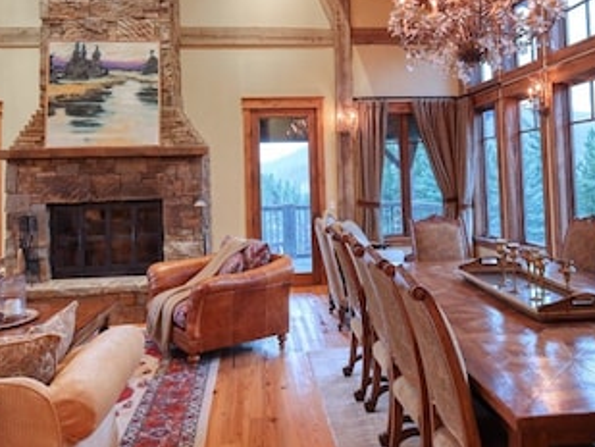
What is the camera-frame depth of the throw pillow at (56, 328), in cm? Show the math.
Opposite edges: (37, 333), (73, 300)
Actual size across the view ≈ 22.3 cm
Size in the image = sqrt((73 - 37)^2 + (333 - 300)^2) = 49 px
Focal length ≈ 560 px
Distance from the camera = focal length * actual size / size in the image = 560 * 22.3 / 49 = 254.9 cm
